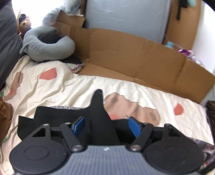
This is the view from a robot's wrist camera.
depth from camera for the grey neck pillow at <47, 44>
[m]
Close to 0.341 m.
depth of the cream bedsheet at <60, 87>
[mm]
It's roughly 339 mm from the lens.
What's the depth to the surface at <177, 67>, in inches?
The depth is 14.7 in.
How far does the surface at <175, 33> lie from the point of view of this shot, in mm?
Looks like 485 mm.
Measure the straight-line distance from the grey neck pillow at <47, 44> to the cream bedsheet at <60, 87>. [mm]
Around 216 mm, point to point.
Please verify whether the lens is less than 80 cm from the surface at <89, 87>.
Yes
